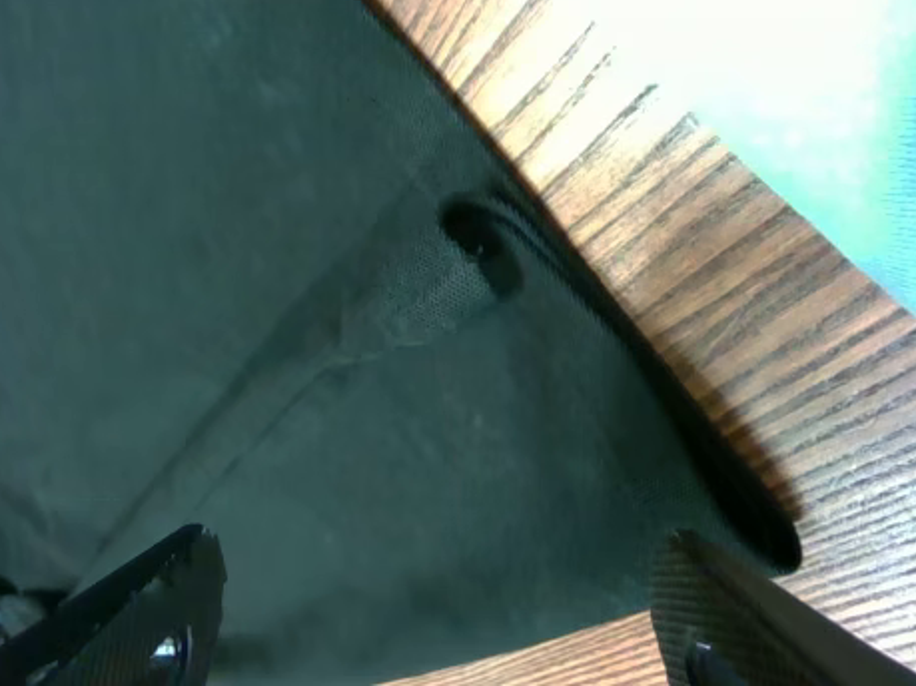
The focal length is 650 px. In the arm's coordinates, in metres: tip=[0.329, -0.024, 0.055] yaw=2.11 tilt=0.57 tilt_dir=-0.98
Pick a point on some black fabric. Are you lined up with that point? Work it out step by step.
Black fabric: pixel (252, 326)
Going straight down, the gripper lands at: (594, 372)
Error right in the picture ≈ -0.115 m
Error up in the picture ≈ -0.020 m (as if seen from straight overhead; perspective puts the point's pixel above the landing spot)
Picture right, in the arm's axes = (cos(yaw), sin(yaw)) = (cos(2.11), sin(2.11)) = (-0.513, 0.858)
Picture up, in the arm's axes = (-sin(yaw), cos(yaw)) = (-0.858, -0.513)
Move = error right × picture right + error up × picture up = -0.115 × (-0.513, 0.858) + (-0.020) × (-0.858, -0.513) = (0.076, -0.088) m
Goal = tip + move = (0.329, -0.024) + (0.076, -0.088) = (0.405, -0.112) m
Distance to move = √(0.076² + (-0.088)²) = 0.116 m
Lined up (within 0.02 m)? 0.116 ≥ 0.02, so no
